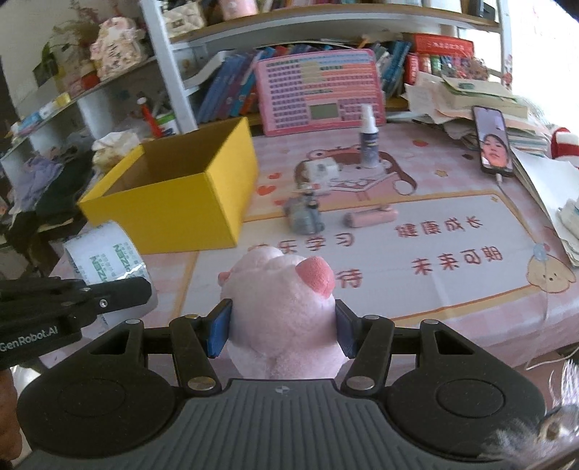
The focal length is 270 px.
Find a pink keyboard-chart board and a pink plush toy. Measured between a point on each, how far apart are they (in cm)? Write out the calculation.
Pink keyboard-chart board: at (310, 90), depth ≈ 60.7 cm
Pink plush toy: at (282, 328), depth ≈ 10.9 cm
Difference across the image ≈ 42.5 cm
Depth difference = 60.7 − 10.9 = 49.8 cm
Total distance = √(difference across the image² + depth difference²) = √(42.5² + 49.8²) = 65.5 cm
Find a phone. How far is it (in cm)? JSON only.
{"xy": [493, 144], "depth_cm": 37.3}
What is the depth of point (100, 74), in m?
0.53
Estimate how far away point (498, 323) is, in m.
0.20
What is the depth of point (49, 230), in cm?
57.4
